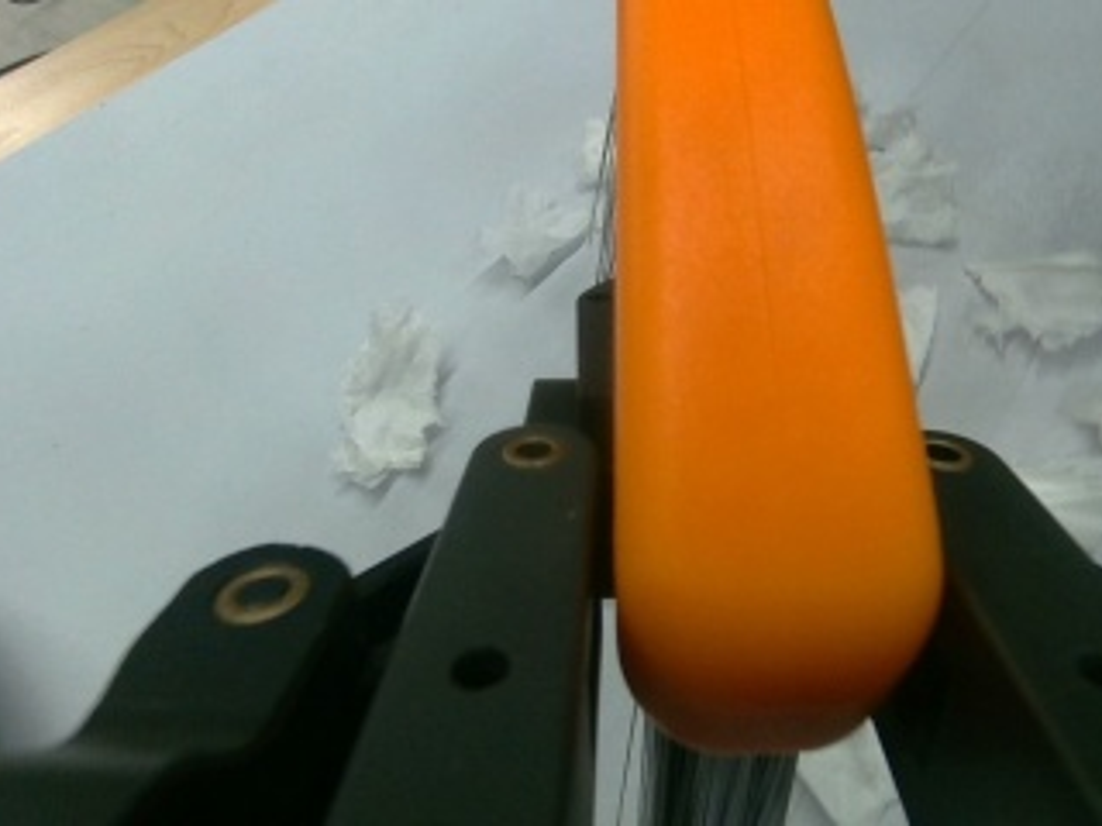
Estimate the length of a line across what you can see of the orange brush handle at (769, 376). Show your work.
True size ≈ 2.8 cm
Edge pixels: (618, 376), (907, 376)
Size in pixels = 907 - 618 = 289 px
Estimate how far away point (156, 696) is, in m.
0.053
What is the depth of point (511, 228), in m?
0.277
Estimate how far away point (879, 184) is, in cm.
27.5
